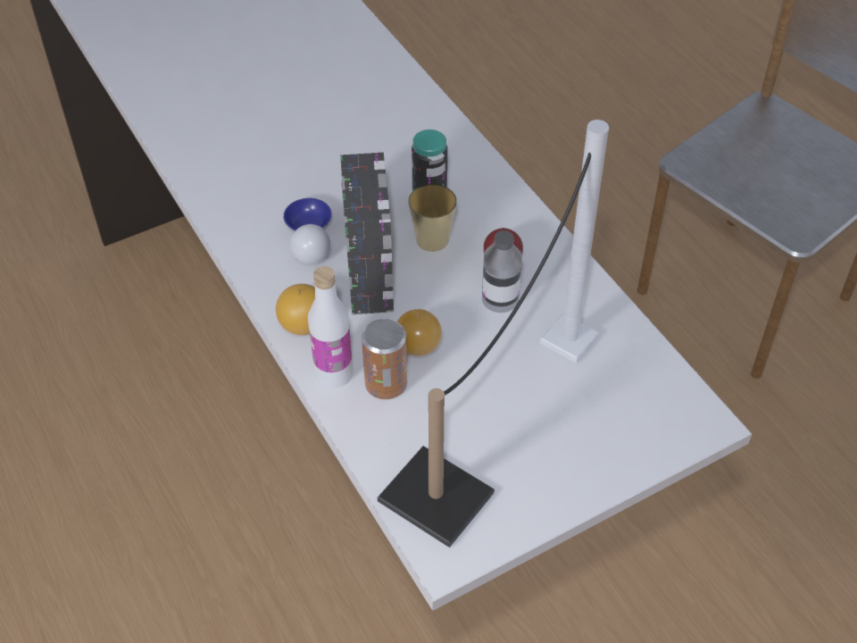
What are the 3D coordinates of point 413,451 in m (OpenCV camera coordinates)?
(-0.022, 0.193, 1.825)

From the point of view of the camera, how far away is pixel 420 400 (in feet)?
6.183

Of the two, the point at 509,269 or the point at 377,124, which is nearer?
the point at 509,269

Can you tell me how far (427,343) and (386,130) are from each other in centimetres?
55.4

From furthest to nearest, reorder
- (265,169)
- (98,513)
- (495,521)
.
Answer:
(98,513)
(265,169)
(495,521)

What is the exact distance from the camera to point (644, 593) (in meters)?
2.710

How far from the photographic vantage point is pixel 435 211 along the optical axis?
6.864 feet

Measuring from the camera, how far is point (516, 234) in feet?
6.661

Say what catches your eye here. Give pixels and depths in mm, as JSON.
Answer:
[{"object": "can", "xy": [385, 359], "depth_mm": 1804}, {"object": "ball", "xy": [310, 244], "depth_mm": 2018}]

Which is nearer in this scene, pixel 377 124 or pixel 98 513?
pixel 377 124

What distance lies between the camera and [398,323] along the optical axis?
5.994 feet

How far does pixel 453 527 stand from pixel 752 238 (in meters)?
1.958

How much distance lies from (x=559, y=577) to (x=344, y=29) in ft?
4.183

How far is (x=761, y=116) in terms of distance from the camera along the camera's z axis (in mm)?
3035

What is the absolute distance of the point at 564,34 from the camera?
13.101ft

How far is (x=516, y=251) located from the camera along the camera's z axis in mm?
1925

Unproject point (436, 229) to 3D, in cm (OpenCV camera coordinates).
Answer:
(1.4, -15.2, 203.4)

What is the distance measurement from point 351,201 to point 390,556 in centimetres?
115.7
